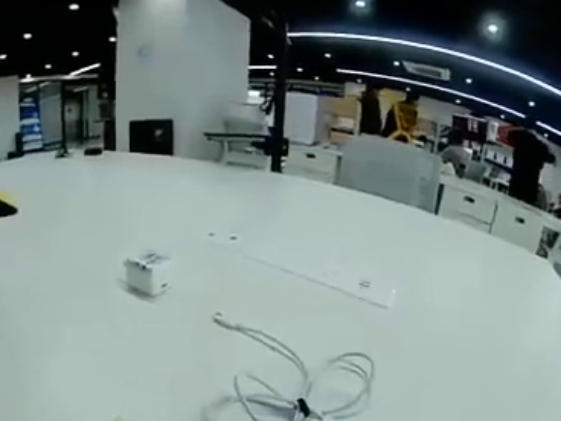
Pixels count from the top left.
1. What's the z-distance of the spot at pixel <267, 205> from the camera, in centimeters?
~67.0 centimeters.
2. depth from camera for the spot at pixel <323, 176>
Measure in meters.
~2.229 meters.
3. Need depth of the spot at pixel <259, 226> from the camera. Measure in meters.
~0.538 meters.
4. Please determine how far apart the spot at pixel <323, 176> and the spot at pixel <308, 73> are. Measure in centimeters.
~419.7 centimeters.
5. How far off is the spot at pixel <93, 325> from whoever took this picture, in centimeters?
~23.5 centimeters.
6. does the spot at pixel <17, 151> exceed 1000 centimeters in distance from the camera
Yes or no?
No.
